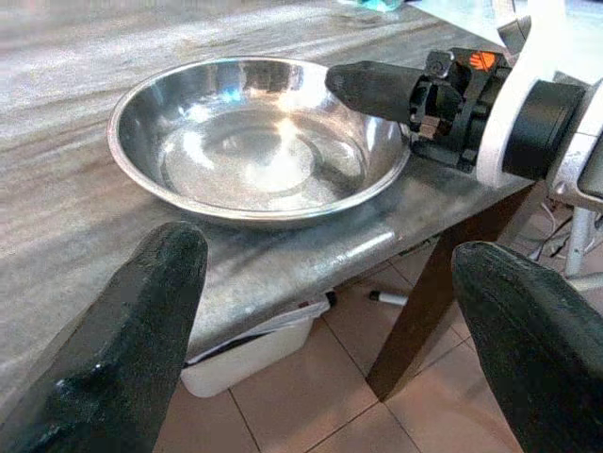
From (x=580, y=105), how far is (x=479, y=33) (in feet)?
1.07

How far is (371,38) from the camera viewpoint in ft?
1.26

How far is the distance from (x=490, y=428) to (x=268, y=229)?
0.84 meters

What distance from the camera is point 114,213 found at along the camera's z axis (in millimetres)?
197

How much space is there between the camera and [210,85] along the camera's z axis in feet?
0.85

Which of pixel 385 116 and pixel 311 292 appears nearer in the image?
pixel 311 292

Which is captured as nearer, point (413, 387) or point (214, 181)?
point (214, 181)

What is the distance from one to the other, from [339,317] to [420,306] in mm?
323

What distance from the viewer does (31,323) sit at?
0.15 meters

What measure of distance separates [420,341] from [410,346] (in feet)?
0.14

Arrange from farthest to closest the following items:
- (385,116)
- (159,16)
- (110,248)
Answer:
(159,16) > (385,116) > (110,248)

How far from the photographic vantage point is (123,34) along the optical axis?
339 millimetres

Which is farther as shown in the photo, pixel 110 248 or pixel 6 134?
pixel 6 134

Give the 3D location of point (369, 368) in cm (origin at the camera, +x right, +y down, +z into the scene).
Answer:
(14.2, 31.2, 84.0)

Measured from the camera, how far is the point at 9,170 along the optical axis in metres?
0.21

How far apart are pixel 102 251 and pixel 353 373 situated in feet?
2.44

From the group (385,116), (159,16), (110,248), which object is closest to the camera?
(110,248)

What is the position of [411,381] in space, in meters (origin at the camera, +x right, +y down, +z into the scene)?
(0.231, 0.338, 0.831)

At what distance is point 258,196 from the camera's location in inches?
8.67

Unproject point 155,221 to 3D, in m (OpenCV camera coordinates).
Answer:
(-0.076, -0.002, 0.196)

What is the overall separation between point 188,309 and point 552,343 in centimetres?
7.2

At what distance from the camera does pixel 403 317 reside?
0.67 meters

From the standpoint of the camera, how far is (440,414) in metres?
0.80
